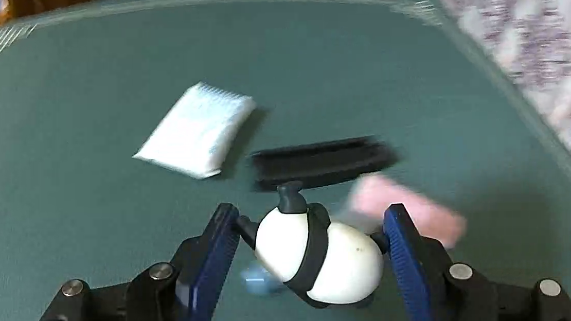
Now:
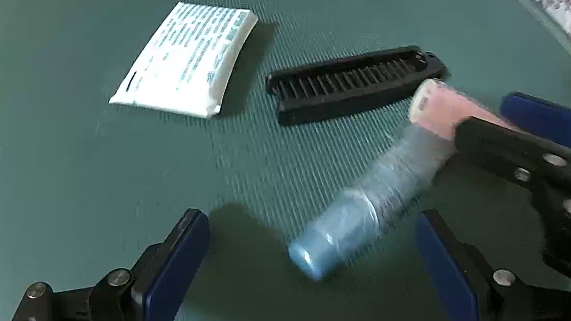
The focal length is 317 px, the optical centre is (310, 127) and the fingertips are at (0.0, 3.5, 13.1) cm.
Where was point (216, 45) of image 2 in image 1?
[220, 125]
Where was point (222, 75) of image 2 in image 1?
[222, 148]
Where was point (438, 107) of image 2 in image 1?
[372, 189]
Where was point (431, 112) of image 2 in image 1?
[367, 193]
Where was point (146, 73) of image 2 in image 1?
[164, 139]
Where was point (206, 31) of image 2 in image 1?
[214, 113]
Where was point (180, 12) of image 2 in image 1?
[195, 94]
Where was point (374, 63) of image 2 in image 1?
[334, 150]
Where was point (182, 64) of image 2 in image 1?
[192, 136]
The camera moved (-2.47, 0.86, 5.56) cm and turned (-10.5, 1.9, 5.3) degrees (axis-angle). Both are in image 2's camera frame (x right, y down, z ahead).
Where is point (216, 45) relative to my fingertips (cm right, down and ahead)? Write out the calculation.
Match in image 1: (220, 125)
Lens distortion: too large to triangulate
Depth ≈ 15.4 cm
Right of the camera ≈ -4.9 cm
Down from the camera ≈ -4.2 cm
From the fingertips = (right, down, depth) - fingertips = (-4.9, -4.2, 15.4) - (0.0, 3.5, 13.1) = (-4.9, -7.7, 2.3) cm
If I closed now, would that point be between the fingertips? no
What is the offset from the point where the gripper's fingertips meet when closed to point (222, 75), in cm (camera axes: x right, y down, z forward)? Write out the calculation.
Match in image 1: (222, 148)
Lens distortion: too large to triangulate
Depth ≈ 14.9 cm
Right of the camera ≈ -4.3 cm
Down from the camera ≈ -2.5 cm
From the fingertips = (right, down, depth) - fingertips = (-4.3, -2.5, 14.9) - (0.0, 3.5, 13.1) = (-4.3, -6.0, 1.8) cm
If I closed now, would that point be between the fingertips? no
